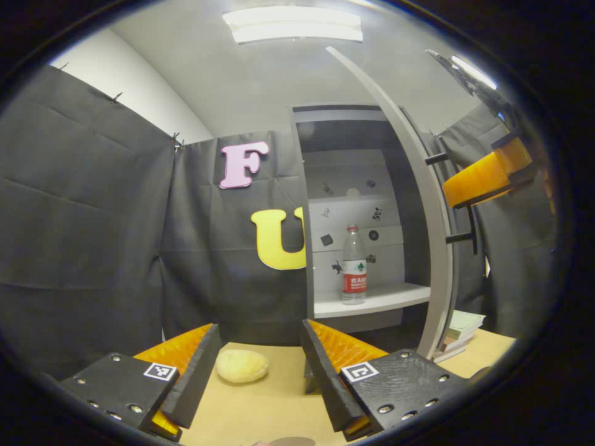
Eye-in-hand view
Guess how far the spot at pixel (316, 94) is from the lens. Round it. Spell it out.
Two hundred two centimetres
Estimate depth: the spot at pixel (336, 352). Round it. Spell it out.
Ten centimetres
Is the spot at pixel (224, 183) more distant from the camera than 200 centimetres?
Nope
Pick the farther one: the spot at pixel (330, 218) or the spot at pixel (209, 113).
The spot at pixel (209, 113)
